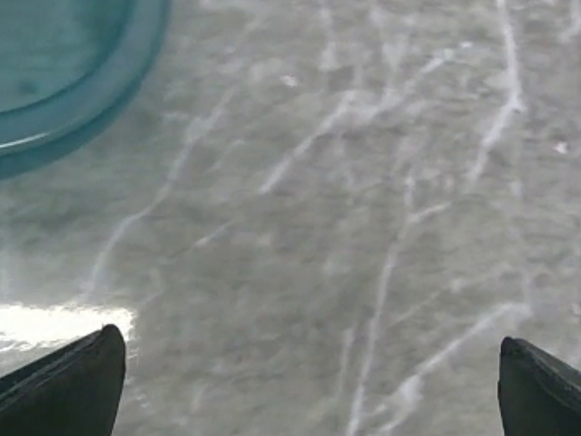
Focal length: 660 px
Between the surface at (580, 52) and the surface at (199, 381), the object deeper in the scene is the surface at (580, 52).
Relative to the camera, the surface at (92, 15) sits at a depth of 0.345 m.
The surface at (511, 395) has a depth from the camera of 0.133 m.
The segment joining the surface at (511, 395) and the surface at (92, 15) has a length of 0.292 m.
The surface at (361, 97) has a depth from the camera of 0.376 m.
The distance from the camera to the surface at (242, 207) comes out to 0.340 m.
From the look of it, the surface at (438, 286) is 0.358 m from the camera.
